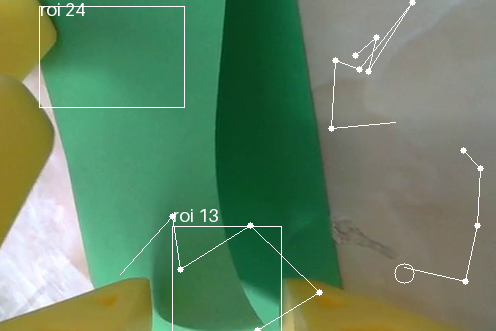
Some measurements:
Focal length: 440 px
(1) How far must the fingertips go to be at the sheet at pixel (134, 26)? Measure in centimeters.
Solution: About 6.1 centimeters
